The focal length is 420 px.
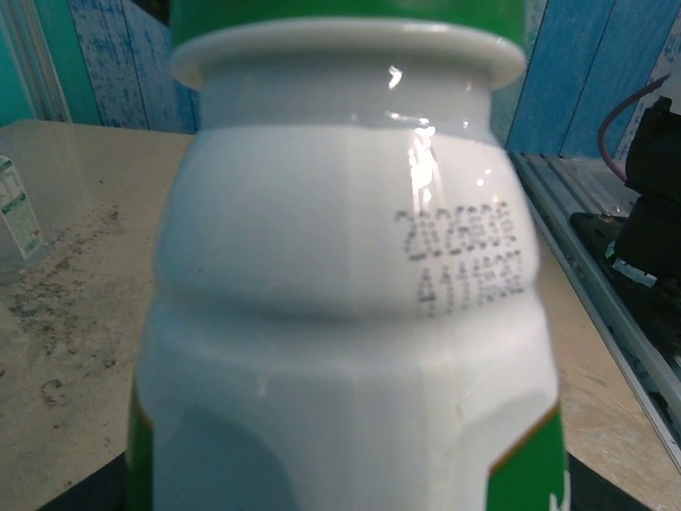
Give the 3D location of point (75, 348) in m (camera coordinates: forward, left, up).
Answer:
(0.265, 0.172, -0.060)

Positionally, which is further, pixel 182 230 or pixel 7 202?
pixel 7 202

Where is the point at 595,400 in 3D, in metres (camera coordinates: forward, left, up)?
(0.258, -0.159, -0.091)

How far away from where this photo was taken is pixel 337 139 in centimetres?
5.2

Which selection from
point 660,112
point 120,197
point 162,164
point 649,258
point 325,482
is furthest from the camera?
point 162,164

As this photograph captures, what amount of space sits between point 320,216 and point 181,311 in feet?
0.08

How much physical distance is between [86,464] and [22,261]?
194mm

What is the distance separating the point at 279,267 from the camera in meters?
0.05

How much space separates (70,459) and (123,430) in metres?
0.03

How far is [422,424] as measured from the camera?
4.9 cm

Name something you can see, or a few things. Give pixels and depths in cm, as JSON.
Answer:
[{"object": "white bottle", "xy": [351, 320], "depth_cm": 4.9}]

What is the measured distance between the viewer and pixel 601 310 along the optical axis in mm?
350

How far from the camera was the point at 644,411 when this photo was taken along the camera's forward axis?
255 mm

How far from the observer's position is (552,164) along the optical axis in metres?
0.60

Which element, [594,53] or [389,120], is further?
[594,53]

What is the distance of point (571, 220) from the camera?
0.45m

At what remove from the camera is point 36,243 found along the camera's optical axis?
326mm

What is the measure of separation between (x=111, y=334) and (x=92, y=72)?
54.3cm
